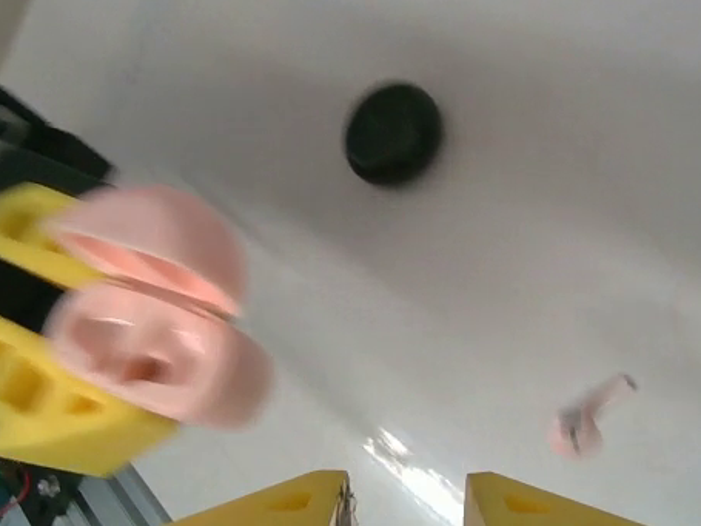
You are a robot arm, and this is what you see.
Operator: which is deeper the point at (185, 34) or the point at (450, 483)
a. the point at (450, 483)
b. the point at (185, 34)
Robot: b. the point at (185, 34)
Operator: distance from the point at (558, 242) to the point at (250, 256)?
a. 17.2 cm
b. 28.1 cm
Robot: a. 17.2 cm
Operator: Using depth, how far is the point at (154, 292) from the point at (185, 34)?
a. 20.2 cm
b. 33.5 cm
Robot: b. 33.5 cm
Operator: What's the distance between the point at (218, 255) and the point at (666, 386)?
a. 17.0 cm
b. 26.1 cm
Robot: a. 17.0 cm
Operator: Is the point at (154, 292) or the point at (666, 386) the nearer one?
a. the point at (666, 386)
b. the point at (154, 292)
Robot: b. the point at (154, 292)
Operator: How far does the camera sit from the point at (218, 255)?
a. 5.5 cm
b. 11.1 cm
Robot: b. 11.1 cm
Operator: Which lies at the greater depth: the point at (250, 256) or the point at (558, 242)?
a. the point at (558, 242)
b. the point at (250, 256)
Robot: b. the point at (250, 256)
